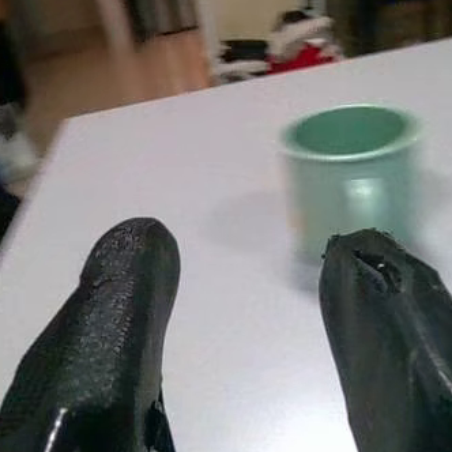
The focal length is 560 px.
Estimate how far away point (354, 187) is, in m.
0.312
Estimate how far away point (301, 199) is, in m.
0.326
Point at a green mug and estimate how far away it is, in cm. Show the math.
Location: (349, 195)
Edge pixels: (290, 188), (413, 172)
Span in the image = sqrt((413 - 290)^2 + (188 - 172)^2) = 124 px
Physical span: about 7.2 cm
Distance from the camera = focal length * physical span / span in the image = 560 * 7.2 / 124 = 32.5 cm
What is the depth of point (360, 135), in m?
0.366
